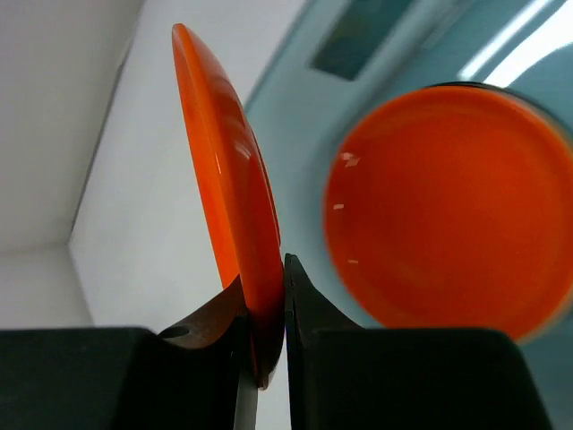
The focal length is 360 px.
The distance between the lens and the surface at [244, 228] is 0.095m.
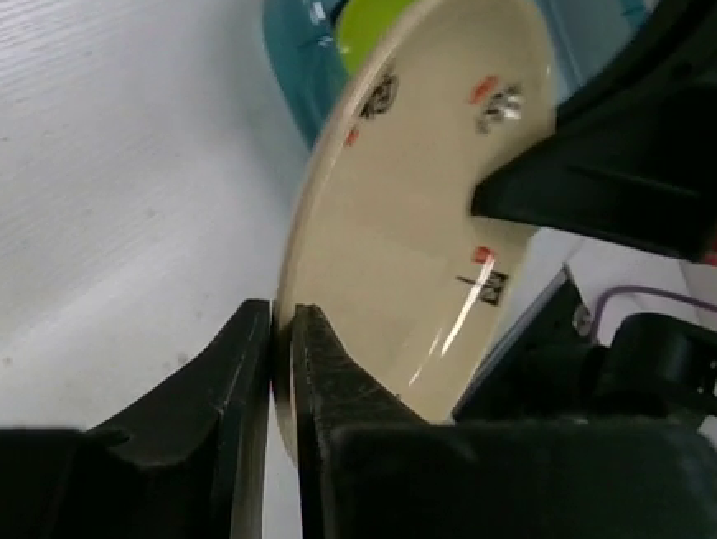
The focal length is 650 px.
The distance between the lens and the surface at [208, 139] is 0.372m.
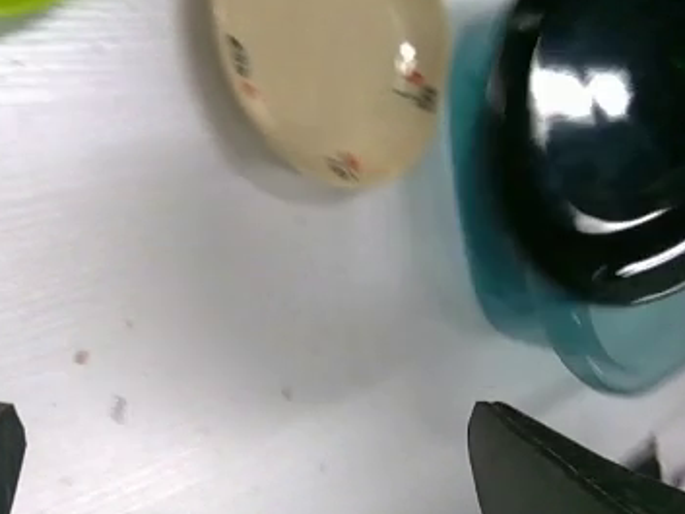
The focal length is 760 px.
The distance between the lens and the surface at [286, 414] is 0.360m.
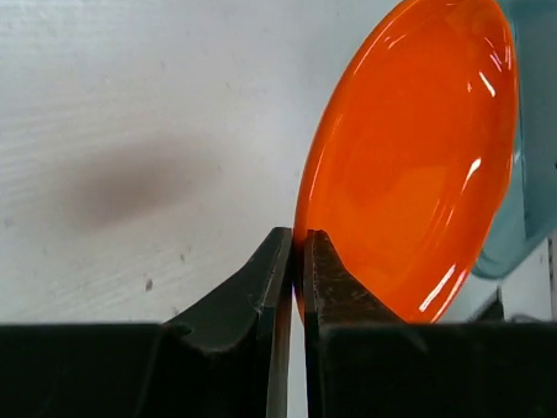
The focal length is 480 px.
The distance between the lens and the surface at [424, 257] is 0.197m.
